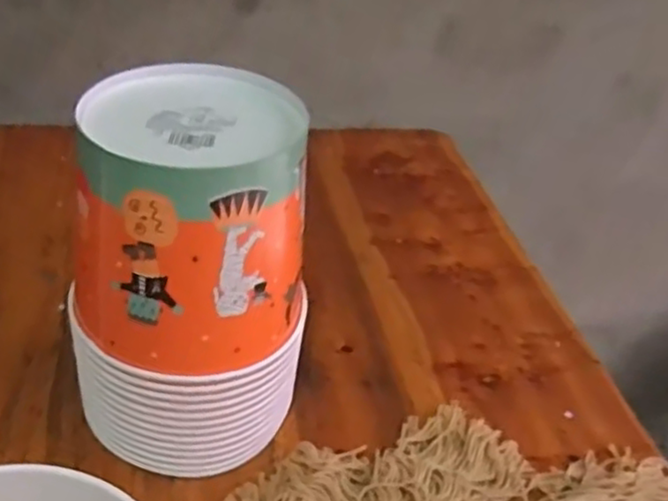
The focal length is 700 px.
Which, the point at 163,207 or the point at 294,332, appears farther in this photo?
the point at 294,332

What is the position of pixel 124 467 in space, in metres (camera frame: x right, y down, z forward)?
(-0.148, 0.155, 0.468)

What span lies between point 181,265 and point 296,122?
0.345 feet

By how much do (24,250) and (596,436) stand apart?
0.516 meters

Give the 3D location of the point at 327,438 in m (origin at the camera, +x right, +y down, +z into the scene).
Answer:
(-0.005, 0.139, 0.510)

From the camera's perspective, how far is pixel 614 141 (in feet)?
3.714

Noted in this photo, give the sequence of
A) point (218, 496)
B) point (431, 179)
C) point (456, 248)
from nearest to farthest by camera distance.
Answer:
point (218, 496)
point (456, 248)
point (431, 179)

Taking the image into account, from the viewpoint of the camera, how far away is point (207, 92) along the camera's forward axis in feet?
1.439

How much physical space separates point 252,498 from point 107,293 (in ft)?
0.568

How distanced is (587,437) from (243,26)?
596 millimetres

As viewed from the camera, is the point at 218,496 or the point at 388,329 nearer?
the point at 218,496

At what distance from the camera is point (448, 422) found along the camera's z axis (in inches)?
21.07

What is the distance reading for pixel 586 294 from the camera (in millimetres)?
1303

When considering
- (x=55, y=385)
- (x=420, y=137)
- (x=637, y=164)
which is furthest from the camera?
(x=637, y=164)

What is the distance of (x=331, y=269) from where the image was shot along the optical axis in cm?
68.5

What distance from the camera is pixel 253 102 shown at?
432 millimetres

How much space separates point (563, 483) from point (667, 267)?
0.892 metres

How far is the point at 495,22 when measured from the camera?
96.6 cm

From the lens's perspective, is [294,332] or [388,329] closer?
[294,332]

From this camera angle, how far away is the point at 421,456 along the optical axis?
0.493 metres

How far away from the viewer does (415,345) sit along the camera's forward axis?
612 millimetres

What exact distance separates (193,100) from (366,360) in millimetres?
266

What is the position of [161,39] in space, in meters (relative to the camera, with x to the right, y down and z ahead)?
(-0.211, -0.250, 0.860)
